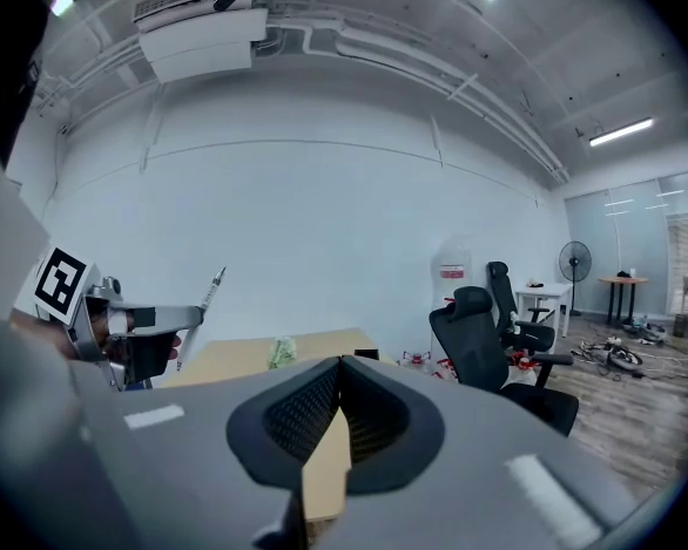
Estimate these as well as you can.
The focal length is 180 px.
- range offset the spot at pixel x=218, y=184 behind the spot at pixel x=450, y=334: 13.2 cm
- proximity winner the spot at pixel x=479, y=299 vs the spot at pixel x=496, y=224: the spot at pixel x=479, y=299
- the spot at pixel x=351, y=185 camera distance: 122.6 cm
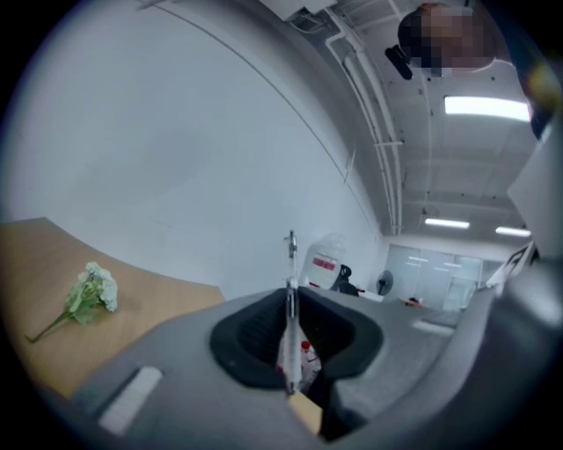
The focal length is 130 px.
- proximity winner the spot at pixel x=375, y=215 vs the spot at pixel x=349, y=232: the spot at pixel x=349, y=232
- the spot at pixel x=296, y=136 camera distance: 95.8 cm
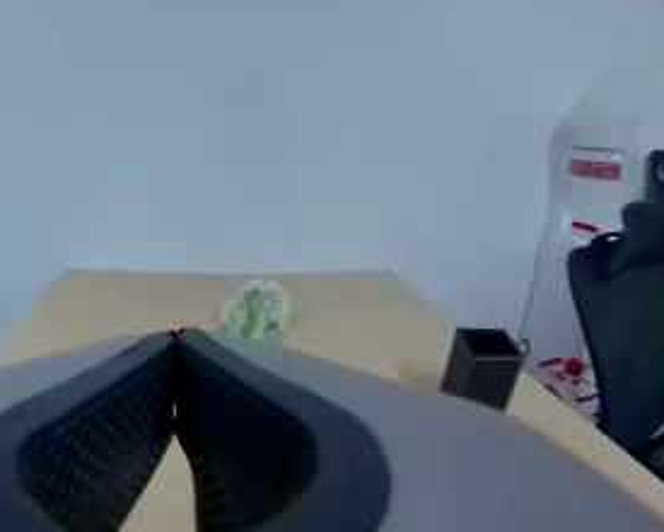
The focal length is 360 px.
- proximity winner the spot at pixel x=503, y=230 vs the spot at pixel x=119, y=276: the spot at pixel x=119, y=276
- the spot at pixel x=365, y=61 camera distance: 102.8 cm
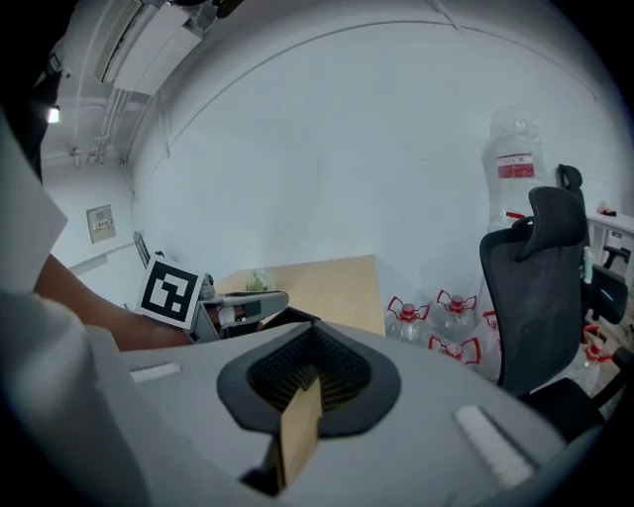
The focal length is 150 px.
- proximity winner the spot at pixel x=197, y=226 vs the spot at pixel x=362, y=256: the spot at pixel x=362, y=256
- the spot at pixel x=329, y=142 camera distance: 66.6 cm
